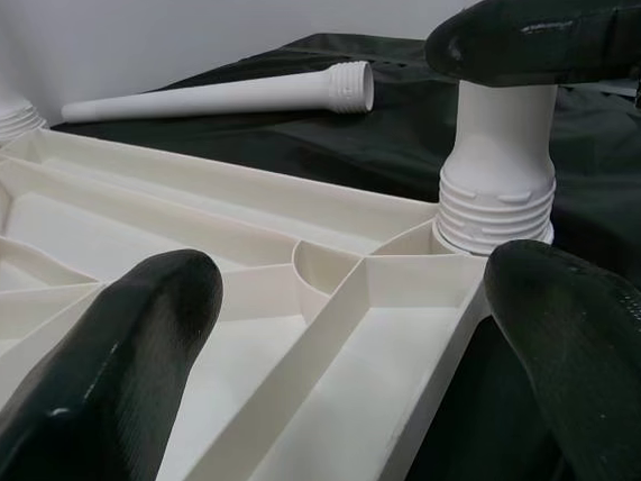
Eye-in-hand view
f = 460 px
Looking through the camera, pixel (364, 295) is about 7.5 in away.
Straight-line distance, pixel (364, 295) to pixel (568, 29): 4.6 in.
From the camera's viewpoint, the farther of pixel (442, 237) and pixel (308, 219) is pixel (308, 219).
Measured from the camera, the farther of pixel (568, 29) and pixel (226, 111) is pixel (226, 111).
